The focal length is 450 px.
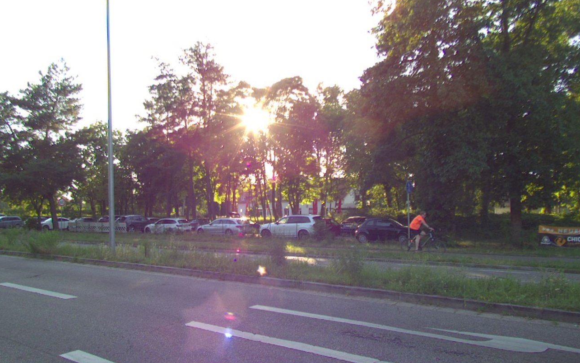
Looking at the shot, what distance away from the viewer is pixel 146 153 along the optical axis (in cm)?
5560

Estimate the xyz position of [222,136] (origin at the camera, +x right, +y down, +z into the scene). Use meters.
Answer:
(-7.01, -4.54, 46.31)

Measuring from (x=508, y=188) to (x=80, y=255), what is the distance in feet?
61.6

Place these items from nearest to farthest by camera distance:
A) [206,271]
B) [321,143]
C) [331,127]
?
[206,271] → [331,127] → [321,143]

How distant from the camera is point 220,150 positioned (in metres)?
46.0

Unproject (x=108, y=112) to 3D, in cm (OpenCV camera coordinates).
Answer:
(-573, -213, 1381)

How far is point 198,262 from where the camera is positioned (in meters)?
11.4

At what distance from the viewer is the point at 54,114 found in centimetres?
3618

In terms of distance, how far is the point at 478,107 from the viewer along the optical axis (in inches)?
899

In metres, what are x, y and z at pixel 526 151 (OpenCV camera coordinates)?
(10.84, -1.31, 22.38)

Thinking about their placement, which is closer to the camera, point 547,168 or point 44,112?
point 547,168

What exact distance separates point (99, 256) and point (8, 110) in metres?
30.4

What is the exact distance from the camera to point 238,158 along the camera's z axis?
4472 centimetres

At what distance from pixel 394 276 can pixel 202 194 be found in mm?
52700

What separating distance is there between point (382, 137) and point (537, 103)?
8405mm

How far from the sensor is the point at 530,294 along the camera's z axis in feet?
24.0

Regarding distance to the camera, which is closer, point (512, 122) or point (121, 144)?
point (512, 122)

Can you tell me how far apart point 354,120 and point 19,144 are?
2965 centimetres

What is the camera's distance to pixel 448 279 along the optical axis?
762 cm

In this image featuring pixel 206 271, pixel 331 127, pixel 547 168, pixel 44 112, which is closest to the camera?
pixel 206 271

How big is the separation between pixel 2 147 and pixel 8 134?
83.4 inches

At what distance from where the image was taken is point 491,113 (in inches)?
835

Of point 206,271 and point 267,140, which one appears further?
point 267,140
